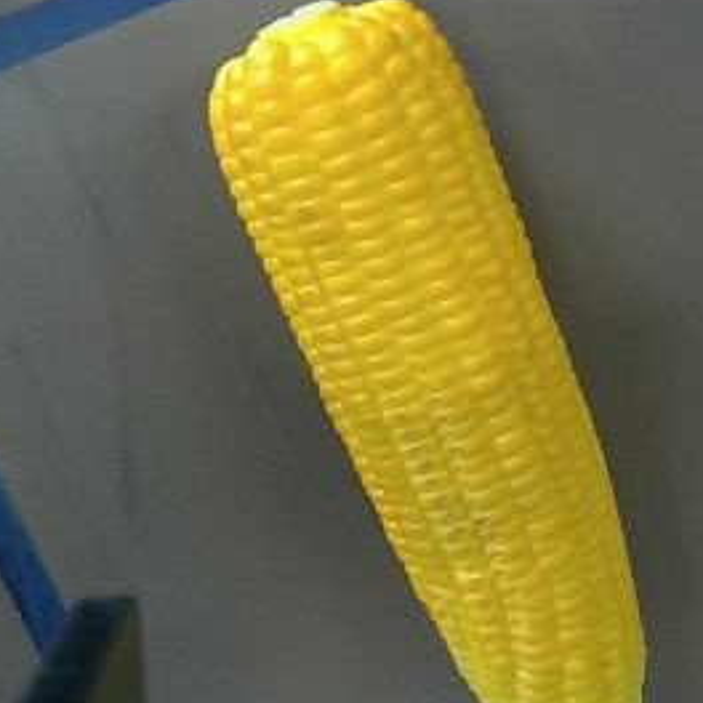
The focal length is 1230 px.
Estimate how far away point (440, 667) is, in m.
0.29
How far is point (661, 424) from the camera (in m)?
0.28
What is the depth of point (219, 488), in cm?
27.6
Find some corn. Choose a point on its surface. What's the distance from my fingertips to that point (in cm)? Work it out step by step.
Where the fingertips would meet: pixel (507, 619), depth ≈ 16.0 cm
Corn: pixel (422, 390), depth ≈ 22.7 cm
Forward = object depth - fingertip depth = 22.7 - 16.0 = 6.7 cm
Right of the fingertips ≈ -1.1 cm
Down from the fingertips ≈ -1.8 cm
Total distance = √(forward² + right² + down²) = √(6.7² + (-1.1)² + (-1.8)²) = 7.0 cm
